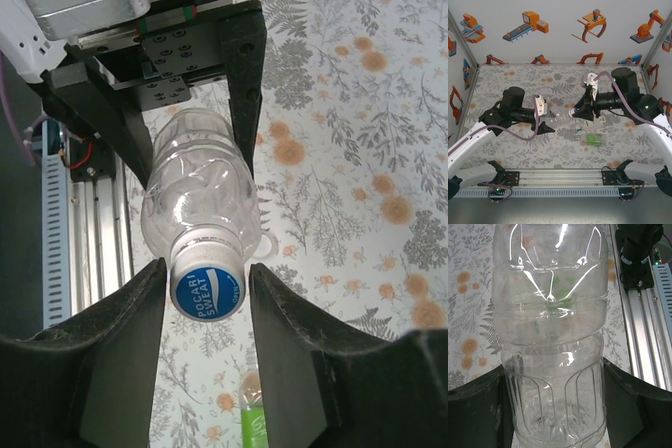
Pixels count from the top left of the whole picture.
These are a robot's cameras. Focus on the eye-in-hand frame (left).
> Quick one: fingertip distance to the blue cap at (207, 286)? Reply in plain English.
Distance from the claw tips to the blue cap at (207, 286) is estimated at 1.2 cm.
